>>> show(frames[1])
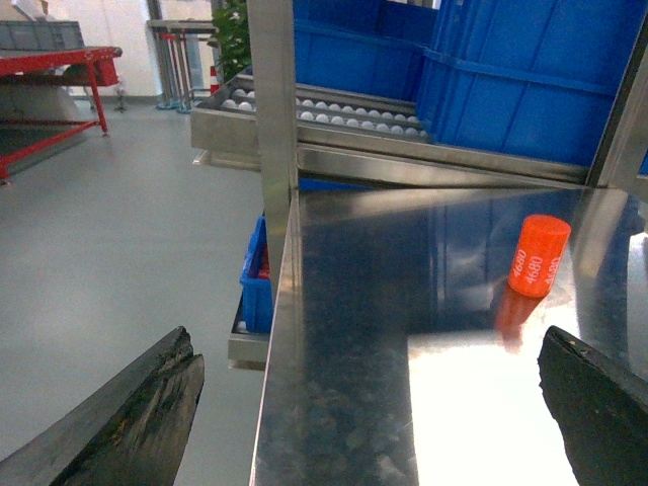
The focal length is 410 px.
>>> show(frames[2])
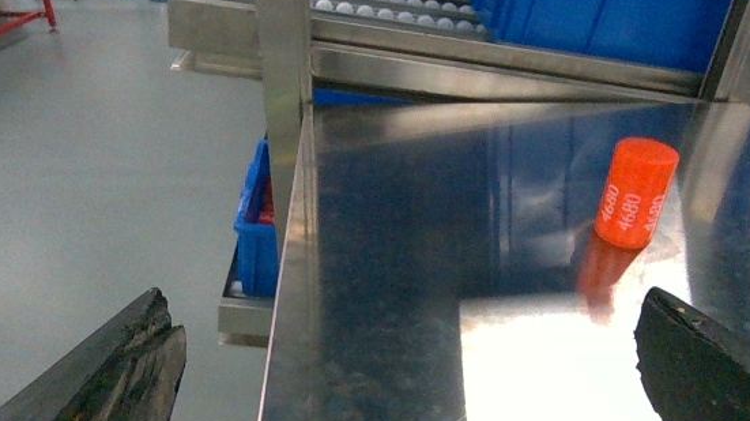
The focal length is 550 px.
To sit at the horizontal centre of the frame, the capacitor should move left.
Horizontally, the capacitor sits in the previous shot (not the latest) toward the right.
